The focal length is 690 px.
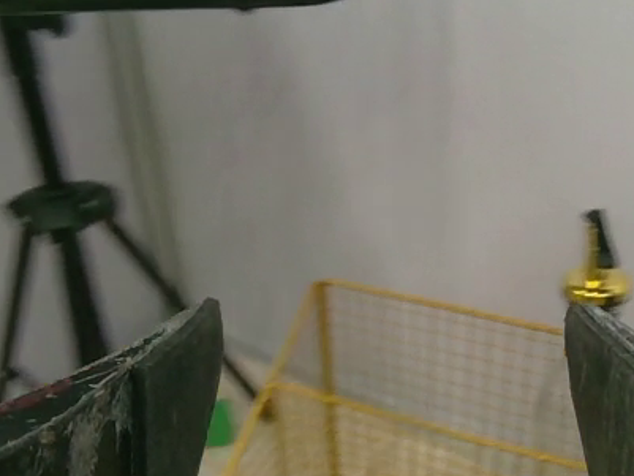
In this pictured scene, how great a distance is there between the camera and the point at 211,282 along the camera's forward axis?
84.7 cm

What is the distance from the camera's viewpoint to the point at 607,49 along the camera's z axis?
443 millimetres

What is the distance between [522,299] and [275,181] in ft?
0.913

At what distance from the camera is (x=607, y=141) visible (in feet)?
1.534

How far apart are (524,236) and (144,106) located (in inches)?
17.66

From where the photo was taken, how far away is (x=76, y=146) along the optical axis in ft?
2.455

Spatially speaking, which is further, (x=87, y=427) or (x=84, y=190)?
(x=84, y=190)

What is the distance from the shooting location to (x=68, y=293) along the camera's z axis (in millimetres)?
486

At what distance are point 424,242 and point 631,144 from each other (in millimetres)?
212

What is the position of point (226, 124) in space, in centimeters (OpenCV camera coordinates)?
(-9.0, -11.7, 71.9)

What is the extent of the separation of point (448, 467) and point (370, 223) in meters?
0.237

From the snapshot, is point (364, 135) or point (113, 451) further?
point (364, 135)

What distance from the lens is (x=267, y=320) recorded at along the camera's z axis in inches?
31.72

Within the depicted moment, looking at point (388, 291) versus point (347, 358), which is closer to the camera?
point (388, 291)

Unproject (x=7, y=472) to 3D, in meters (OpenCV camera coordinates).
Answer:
(-0.031, 0.023, 0.074)

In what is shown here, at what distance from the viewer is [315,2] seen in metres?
0.388

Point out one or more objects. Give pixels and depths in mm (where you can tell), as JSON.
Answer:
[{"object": "music stand", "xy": [56, 219], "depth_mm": 462}, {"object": "gold pourer cap", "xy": [596, 288]}]

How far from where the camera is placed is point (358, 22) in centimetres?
56.5
